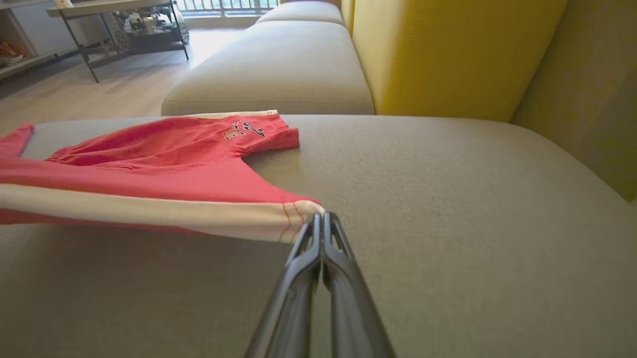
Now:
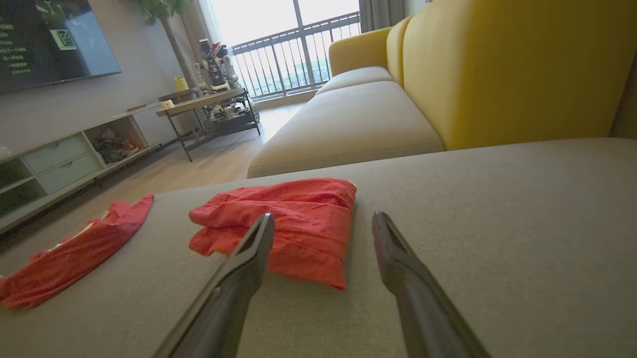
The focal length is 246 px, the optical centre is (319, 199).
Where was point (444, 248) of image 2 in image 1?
[339, 214]
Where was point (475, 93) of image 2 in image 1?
[408, 58]
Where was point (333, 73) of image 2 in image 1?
[281, 1]
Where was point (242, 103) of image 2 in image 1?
[167, 16]
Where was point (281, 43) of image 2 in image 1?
out of view
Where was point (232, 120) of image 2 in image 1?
[153, 36]
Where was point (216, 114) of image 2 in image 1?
[132, 25]
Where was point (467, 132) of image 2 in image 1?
[395, 97]
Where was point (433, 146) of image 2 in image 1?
[363, 106]
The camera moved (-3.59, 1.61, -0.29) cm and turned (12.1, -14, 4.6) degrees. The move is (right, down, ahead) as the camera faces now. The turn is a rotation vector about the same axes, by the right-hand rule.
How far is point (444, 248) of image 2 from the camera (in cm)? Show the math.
Same point in image 1: (339, 214)
Lens distortion: small
Corrected for the turn = (339, 214) rotated by (-12.1, 14, -4.6) degrees = (408, 266)
Shift in x = 408 - 444 = -36 px
Pixels from centre = 408 - 319 = 89 px
Depth = (focal length · move right - pixels from centre · move ahead) / shift = (246 · (-3.59) - 89 · (-0.29)) / (-36) = (-883.14 - (-25.81)) / (-36) = -857.33 / (-36) = 23.8 cm
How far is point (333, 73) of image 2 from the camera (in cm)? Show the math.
Same point in image 1: (281, 1)
Lens distortion: small
Corrected for the turn = (281, 1) rotated by (-12.1, 14, -4.6) degrees = (331, 78)
Shift in y = 78 - 73 = 5 px, too small to triangulate
Depth by eye ≈ 278.9 cm
